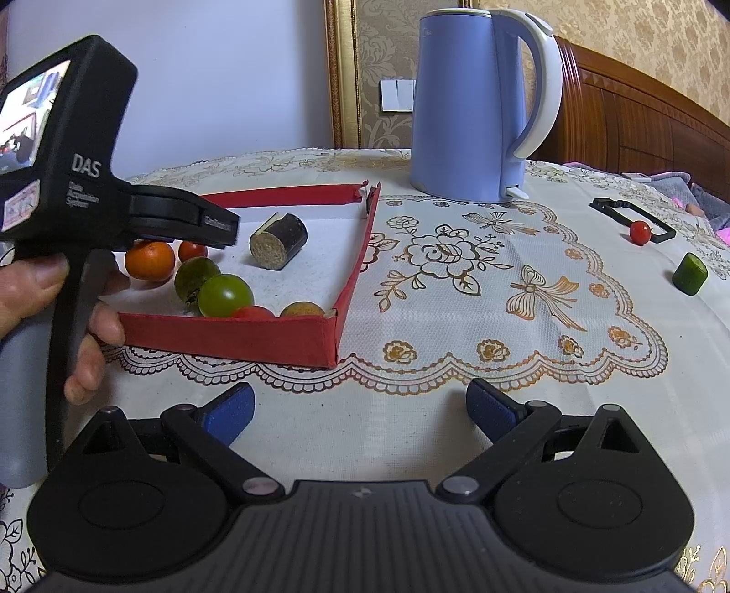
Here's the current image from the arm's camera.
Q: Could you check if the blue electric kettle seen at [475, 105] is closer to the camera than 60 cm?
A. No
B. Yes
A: B. Yes
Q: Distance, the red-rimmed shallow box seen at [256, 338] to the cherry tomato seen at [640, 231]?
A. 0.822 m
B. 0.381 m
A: B. 0.381 m
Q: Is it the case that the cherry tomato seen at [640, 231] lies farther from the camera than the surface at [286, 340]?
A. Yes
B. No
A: A. Yes
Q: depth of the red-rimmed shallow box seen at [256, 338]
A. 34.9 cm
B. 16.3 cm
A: B. 16.3 cm
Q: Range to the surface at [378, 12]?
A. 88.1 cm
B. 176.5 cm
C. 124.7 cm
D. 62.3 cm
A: D. 62.3 cm
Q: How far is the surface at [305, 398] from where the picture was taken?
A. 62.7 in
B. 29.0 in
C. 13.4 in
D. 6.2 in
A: D. 6.2 in
